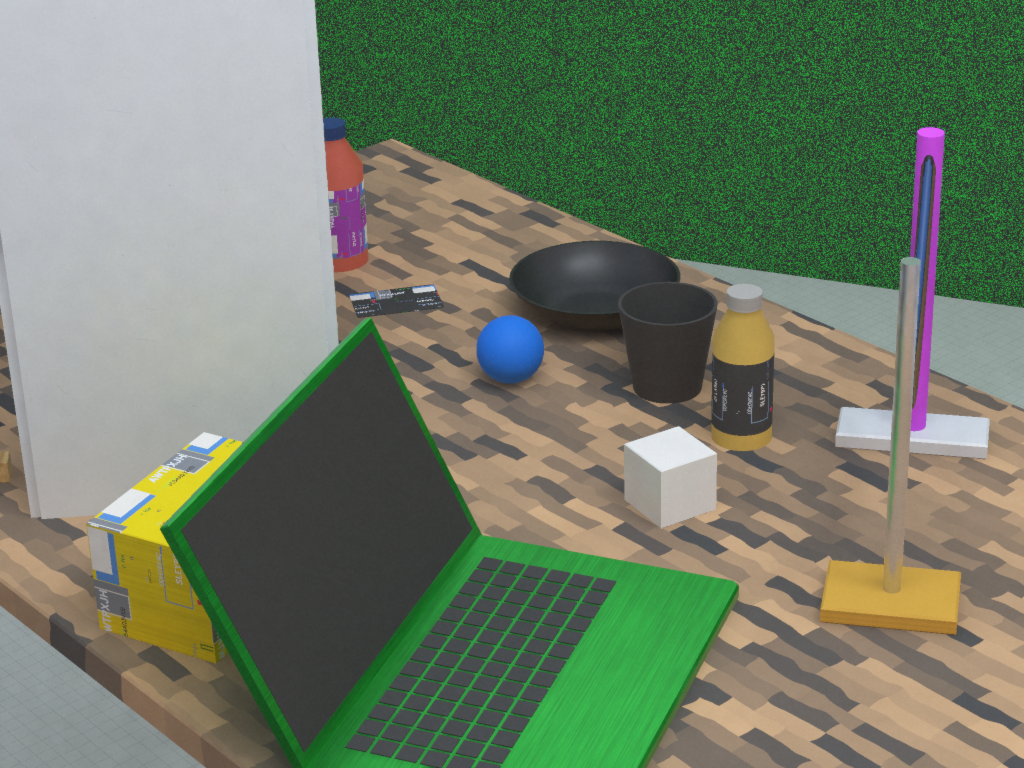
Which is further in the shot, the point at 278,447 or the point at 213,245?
the point at 213,245

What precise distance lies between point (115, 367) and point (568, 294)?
1.820 ft

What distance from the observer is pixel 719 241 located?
175.12 inches

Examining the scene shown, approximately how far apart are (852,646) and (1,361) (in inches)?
35.18

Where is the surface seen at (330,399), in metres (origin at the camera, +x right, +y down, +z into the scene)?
(-0.136, 0.012, 1.749)

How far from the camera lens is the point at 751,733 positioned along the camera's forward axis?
1.66 metres

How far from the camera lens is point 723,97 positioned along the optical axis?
4309mm

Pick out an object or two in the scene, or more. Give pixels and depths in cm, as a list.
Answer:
- bowl [587,281]: 229.9 cm
- block [670,476]: 188.4 cm

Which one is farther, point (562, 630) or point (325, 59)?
point (325, 59)

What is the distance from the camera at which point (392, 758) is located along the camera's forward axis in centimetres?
162.1

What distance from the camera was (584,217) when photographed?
453.6cm

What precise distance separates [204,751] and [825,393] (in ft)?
2.32

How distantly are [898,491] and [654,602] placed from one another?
0.20 m

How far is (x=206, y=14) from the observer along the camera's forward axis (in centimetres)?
175.4

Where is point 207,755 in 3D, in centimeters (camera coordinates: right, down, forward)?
(-21.9, 26.7, 167.4)

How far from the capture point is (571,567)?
183.2 centimetres

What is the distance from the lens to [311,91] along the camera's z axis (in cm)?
179.5

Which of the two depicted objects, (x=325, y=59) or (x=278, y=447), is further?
(x=325, y=59)
